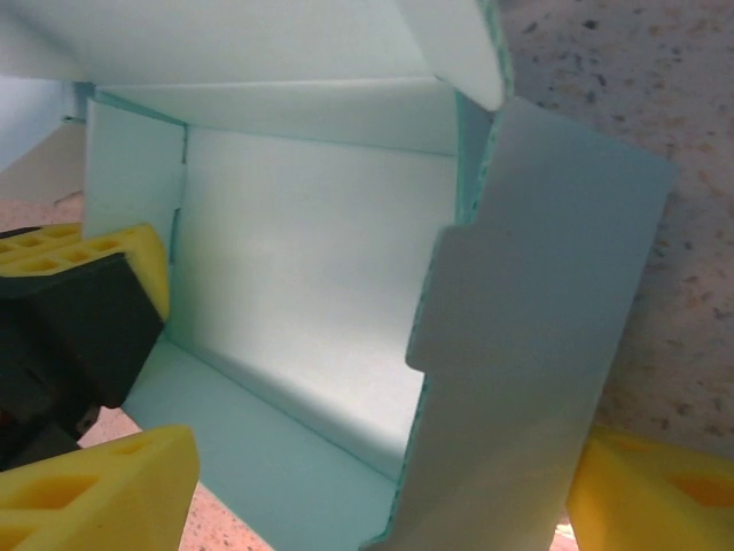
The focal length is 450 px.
Operator: Of the surface at (407, 312) and the surface at (476, 483), which one is farther from the camera?
Robot: the surface at (407, 312)
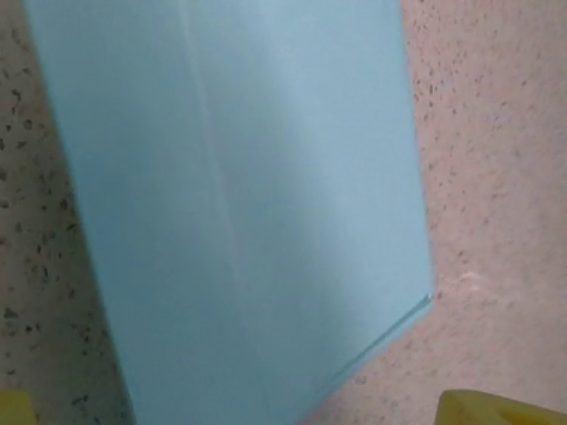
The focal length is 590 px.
Operator: Of the surface at (24, 76) and the surface at (484, 182), which one is farther from the camera?
Robot: the surface at (484, 182)
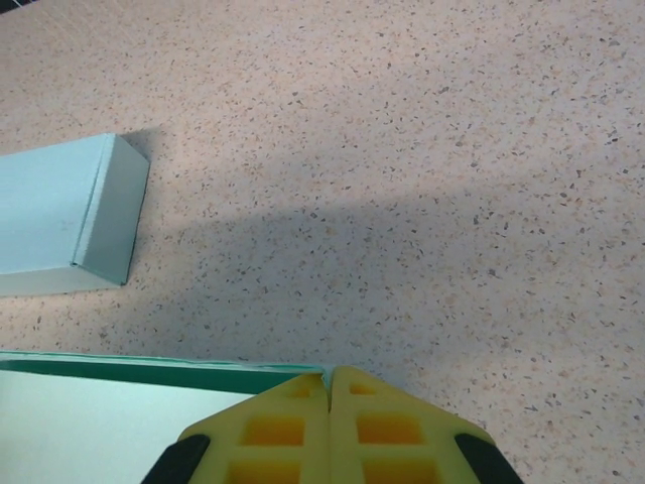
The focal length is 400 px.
Operator: Of the surface at (219, 258) and the surface at (293, 362), which one is farther from the camera?
Robot: the surface at (219, 258)
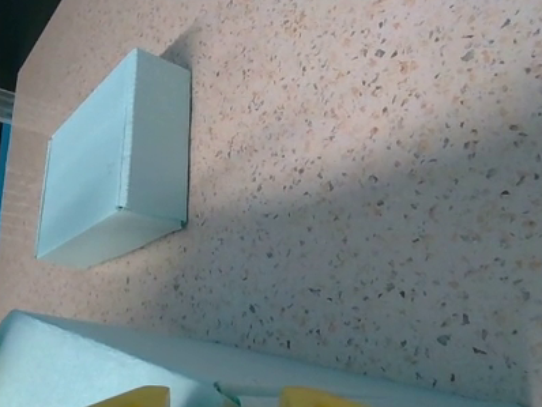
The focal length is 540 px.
Operator: Of the surface at (431, 138) and the surface at (37, 64), which one is farther from the camera?
Robot: the surface at (37, 64)
